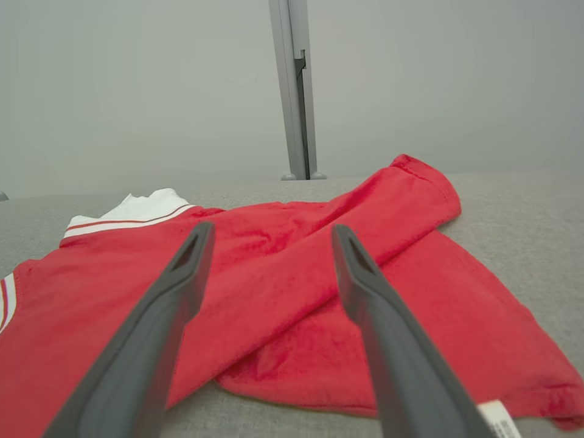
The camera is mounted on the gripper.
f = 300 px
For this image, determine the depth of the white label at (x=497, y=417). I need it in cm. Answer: That's 14.1cm.
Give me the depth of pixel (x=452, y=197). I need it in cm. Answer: Estimated at 28.4cm.
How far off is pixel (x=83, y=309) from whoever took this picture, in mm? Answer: Approximately 203mm.
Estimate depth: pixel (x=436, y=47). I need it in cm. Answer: Roughly 53.0cm.
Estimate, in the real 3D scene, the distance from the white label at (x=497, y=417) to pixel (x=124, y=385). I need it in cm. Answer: 16.8cm
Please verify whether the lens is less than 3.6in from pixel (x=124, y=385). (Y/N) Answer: Y
